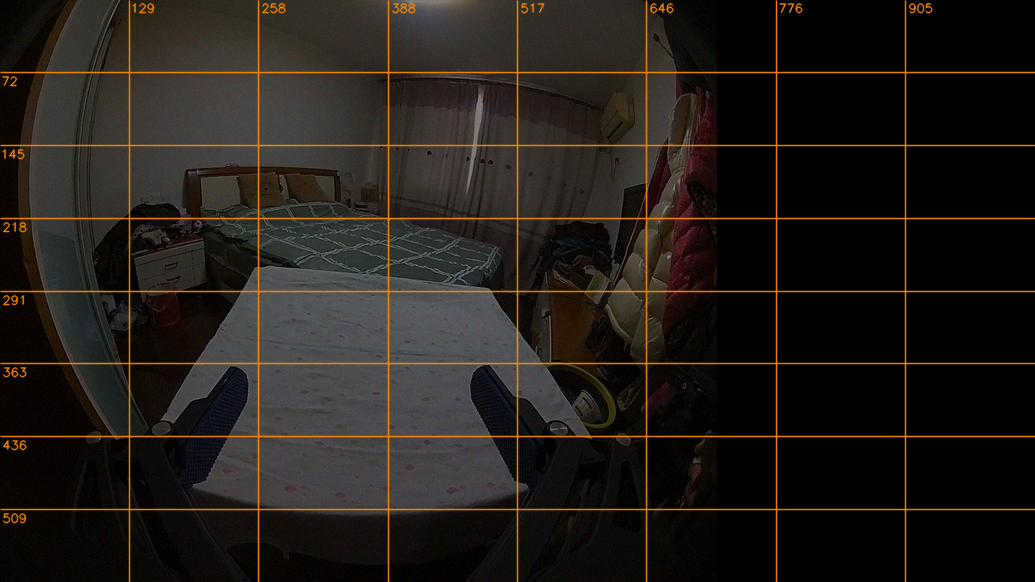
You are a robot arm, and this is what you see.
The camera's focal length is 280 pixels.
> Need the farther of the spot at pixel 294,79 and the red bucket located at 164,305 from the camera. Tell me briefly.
The farther one is the spot at pixel 294,79.
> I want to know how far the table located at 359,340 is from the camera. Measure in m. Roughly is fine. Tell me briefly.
0.5m, roughly.
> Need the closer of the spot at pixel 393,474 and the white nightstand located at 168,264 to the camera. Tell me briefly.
The spot at pixel 393,474, it seems.
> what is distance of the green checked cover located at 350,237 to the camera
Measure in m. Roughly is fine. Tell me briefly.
1.9m or so.
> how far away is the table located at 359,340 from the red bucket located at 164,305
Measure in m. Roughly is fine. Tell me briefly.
Around 1.6m.
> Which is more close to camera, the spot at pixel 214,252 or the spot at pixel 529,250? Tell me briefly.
That would be the spot at pixel 214,252.
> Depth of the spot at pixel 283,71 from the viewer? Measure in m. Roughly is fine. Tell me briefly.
Close to 2.1m.
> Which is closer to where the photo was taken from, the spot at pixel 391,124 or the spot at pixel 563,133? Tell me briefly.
The spot at pixel 563,133 is nearer the lens.
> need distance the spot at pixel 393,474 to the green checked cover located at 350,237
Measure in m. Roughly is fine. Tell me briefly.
Estimated: 1.8m.
